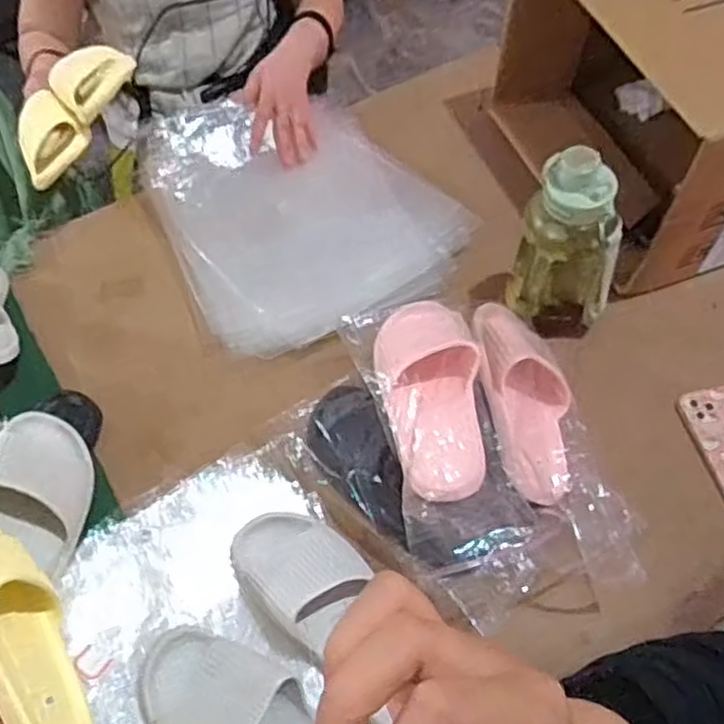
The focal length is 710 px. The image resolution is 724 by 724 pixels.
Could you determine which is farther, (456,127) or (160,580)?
(456,127)

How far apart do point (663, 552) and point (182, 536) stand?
1.670 feet

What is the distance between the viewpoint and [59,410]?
0.799m

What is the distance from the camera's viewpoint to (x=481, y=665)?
7.39 inches

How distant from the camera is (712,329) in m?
0.894

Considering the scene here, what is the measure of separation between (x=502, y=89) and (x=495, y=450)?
0.579m

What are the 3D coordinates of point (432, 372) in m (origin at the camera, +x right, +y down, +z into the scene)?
(0.071, 0.016, 0.729)

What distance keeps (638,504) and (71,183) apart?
1093 millimetres

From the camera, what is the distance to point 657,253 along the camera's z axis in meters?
0.860

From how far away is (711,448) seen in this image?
791mm

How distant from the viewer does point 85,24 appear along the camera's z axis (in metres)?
1.189

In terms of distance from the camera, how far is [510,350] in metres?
0.772

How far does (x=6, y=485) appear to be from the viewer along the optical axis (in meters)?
0.657

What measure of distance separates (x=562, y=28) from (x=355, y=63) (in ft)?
3.814

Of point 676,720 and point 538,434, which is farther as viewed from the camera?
point 538,434

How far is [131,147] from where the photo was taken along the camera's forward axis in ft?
3.984

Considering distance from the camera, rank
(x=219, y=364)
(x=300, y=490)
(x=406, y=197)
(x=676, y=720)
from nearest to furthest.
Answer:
(x=676, y=720), (x=300, y=490), (x=219, y=364), (x=406, y=197)

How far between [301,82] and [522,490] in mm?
676

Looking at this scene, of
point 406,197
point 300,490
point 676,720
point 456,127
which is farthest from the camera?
point 456,127

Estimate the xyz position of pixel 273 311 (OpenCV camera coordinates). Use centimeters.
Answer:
(-11.1, -5.5, 89.9)

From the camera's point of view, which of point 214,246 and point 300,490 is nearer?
point 300,490

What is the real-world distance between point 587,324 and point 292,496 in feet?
1.360

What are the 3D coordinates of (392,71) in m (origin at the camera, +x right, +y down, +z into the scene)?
(0.078, -0.751, 2.091)
